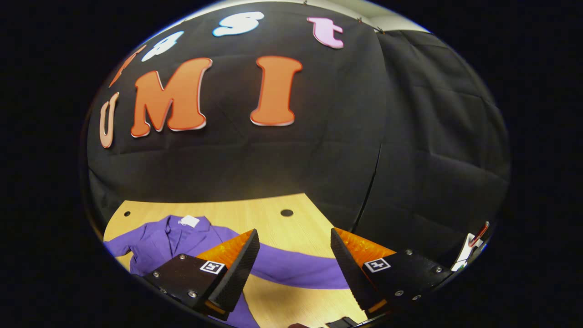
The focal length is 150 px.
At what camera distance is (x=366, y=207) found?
765 mm

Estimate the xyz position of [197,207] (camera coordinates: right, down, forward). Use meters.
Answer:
(-0.449, 0.210, 0.568)

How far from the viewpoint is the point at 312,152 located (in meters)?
0.630

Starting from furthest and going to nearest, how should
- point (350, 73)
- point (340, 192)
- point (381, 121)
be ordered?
1. point (340, 192)
2. point (381, 121)
3. point (350, 73)

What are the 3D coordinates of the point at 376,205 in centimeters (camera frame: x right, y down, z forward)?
(47.9, 24.3, 71.1)

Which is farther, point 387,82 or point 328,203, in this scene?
point 328,203

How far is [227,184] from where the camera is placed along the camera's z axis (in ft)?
1.932

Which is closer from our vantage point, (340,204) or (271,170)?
(271,170)

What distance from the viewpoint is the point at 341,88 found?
0.503 m

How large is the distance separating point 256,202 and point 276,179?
0.544 ft

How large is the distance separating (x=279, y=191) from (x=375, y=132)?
0.586m

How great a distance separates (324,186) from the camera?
75.0 cm

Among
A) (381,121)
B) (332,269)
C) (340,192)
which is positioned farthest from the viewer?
(340,192)

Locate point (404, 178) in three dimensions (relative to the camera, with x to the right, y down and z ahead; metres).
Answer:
(0.547, 0.060, 0.563)

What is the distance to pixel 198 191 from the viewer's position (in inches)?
21.98

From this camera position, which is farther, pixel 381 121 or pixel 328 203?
pixel 328 203

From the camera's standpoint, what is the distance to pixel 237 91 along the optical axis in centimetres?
40.6

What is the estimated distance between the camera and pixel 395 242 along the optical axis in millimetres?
605

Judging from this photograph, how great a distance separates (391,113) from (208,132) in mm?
810

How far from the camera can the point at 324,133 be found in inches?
23.44

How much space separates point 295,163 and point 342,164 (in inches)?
9.52

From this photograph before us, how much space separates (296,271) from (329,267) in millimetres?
91

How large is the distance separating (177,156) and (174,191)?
0.211 meters
